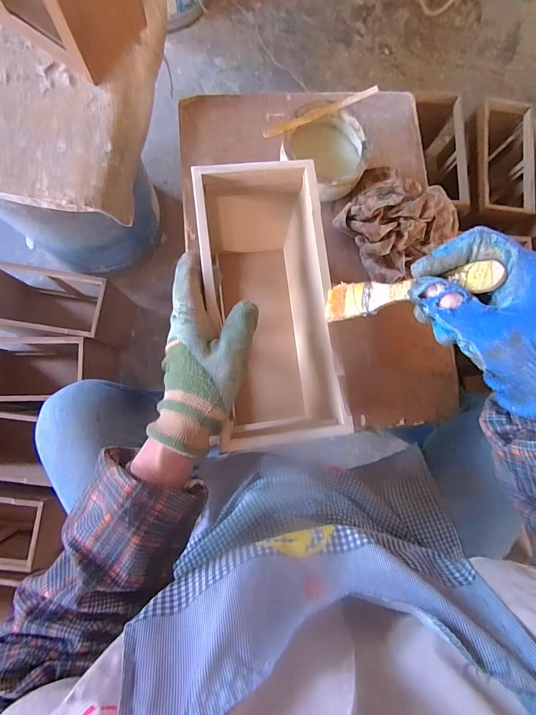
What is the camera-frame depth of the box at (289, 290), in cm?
43.8
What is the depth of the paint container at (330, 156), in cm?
54.1
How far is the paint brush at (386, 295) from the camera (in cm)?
28.8
